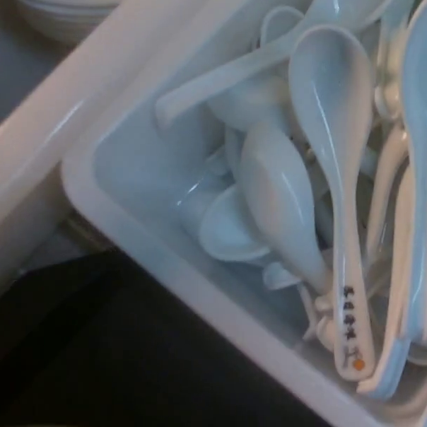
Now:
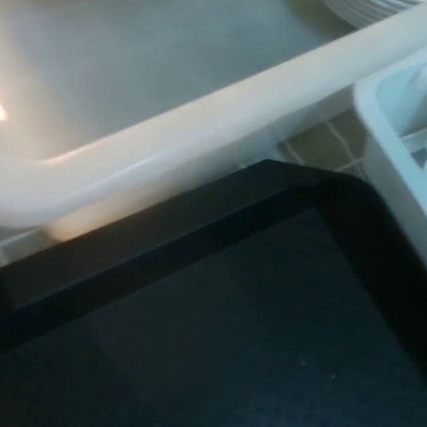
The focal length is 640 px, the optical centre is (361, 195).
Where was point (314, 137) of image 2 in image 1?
hidden
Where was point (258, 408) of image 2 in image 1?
out of view
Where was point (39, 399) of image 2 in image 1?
out of view
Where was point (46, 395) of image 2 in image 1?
out of view
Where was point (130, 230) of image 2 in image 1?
out of view
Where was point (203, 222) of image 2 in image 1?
out of view
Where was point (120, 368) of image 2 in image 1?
out of view
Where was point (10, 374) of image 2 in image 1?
out of view
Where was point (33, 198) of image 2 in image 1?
out of view
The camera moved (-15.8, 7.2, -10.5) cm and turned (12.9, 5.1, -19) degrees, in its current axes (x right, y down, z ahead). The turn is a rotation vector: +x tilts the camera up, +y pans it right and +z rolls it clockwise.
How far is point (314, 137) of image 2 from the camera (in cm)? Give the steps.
In image 1: hidden, so can't triangulate
Depth ≈ 46.7 cm
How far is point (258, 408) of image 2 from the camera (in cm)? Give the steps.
In image 1: out of view, so can't triangulate
Depth ≈ 37.4 cm
